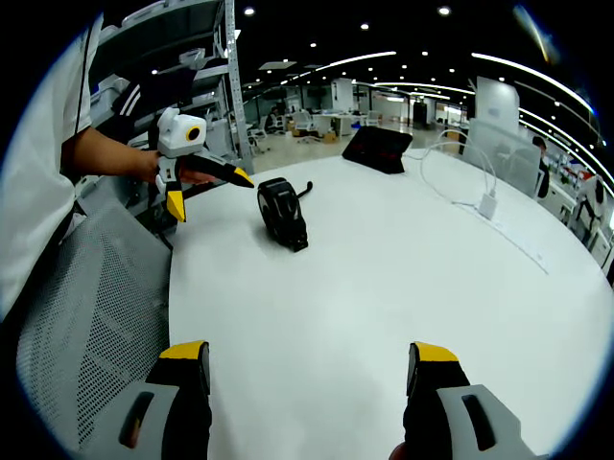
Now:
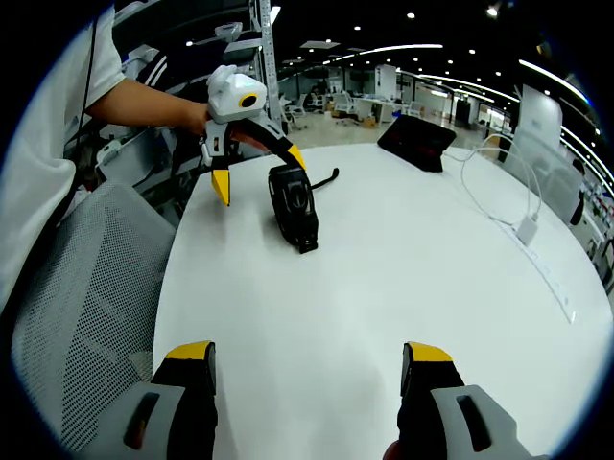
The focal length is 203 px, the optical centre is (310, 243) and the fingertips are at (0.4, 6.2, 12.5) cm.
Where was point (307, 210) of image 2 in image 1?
[295, 215]
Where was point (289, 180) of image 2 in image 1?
[278, 191]
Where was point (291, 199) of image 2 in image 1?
[282, 206]
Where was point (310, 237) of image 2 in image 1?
[301, 237]
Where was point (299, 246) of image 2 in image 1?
[293, 246]
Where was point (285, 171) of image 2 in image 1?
[273, 184]
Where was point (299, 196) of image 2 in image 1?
[289, 203]
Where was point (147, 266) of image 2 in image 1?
[150, 286]
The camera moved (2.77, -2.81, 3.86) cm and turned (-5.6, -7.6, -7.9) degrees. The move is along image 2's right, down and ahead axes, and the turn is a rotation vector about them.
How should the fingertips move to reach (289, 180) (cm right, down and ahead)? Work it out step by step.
Match in image 1: (278, 191)
Lens distortion: small
With the camera's turn undone = (278, 191) rotated by (5.6, 7.6, 7.9) degrees = (314, 168)
Disparity in x = 314 - 289 = 25 px
Pixels from centre = 314 - 310 = 4 px
Depth = (focal length × move right - pixels from centre × move ahead) / disparity = (203 × 2.77 - 4 × 3.86) / 25 = (562.31 - 15.44) / 25 = 546.87 / 25 = 21.9 cm
Right of the camera ≈ -2.4 cm
Down from the camera ≈ -7.0 cm
Offset = (right, down, depth) - fingertips = (-2.4, -7.0, 21.9) - (0.4, 6.2, 12.5) = (-2.8, -13.2, 9.4) cm
Between the fingers? no
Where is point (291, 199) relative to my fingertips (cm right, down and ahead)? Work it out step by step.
Match in image 1: (282, 206)
Lens distortion: small
With the camera's turn undone = (282, 206) rotated by (5.6, 7.6, 7.9) degrees = (316, 184)
Disparity in x = 316 - 291 = 25 px
Pixels from centre = 316 - 310 = 6 px
Depth = (focal length × move right - pixels from centre × move ahead) / disparity = (203 × 2.77 - 6 × 3.86) / 25 = (562.31 - 23.16) / 25 = 539.15 / 25 = 21.6 cm
Right of the camera = (x - centre x) × depth / focal length = (291 - 310) × 21.6 / 203 = -2.0 cm
Down from the camera = (y - centre y) × depth / focal length = (199 - 243) × 21.6 / 203 = -4.7 cm
Offset = (right, down, depth) - fingertips = (-2.0, -4.7, 21.6) - (0.4, 6.2, 12.5) = (-2.4, -10.9, 9.1) cm
Between the fingers? no
